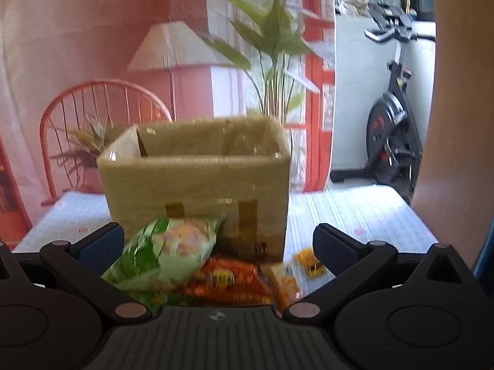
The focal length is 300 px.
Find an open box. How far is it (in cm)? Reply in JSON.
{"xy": [195, 182], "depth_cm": 42.9}
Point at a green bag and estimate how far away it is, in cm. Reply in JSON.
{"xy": [168, 253], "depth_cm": 34.0}
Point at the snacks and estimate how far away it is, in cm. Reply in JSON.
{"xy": [212, 269], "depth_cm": 38.7}
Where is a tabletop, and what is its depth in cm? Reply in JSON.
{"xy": [357, 213], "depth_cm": 61.3}
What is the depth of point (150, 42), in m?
0.717
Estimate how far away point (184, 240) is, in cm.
36.0
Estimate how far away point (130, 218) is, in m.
0.468
